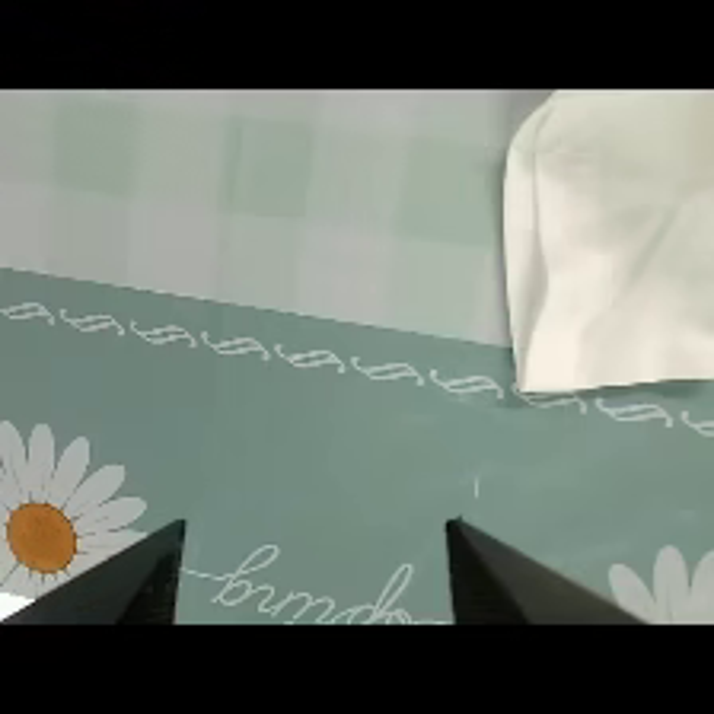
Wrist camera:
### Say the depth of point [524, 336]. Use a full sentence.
Relative to the camera, point [524, 336] sits at a depth of 0.311 m.

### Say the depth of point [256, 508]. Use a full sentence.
Relative to the camera, point [256, 508] sits at a depth of 0.343 m.

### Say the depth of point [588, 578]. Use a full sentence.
Relative to the camera, point [588, 578] sits at a depth of 0.324 m.

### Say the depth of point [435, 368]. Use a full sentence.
Relative to the camera, point [435, 368] sits at a depth of 0.318 m.

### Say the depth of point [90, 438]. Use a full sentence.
Relative to the camera, point [90, 438] sits at a depth of 0.358 m.

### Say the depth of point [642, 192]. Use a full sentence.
Relative to the camera, point [642, 192] sits at a depth of 0.293 m.

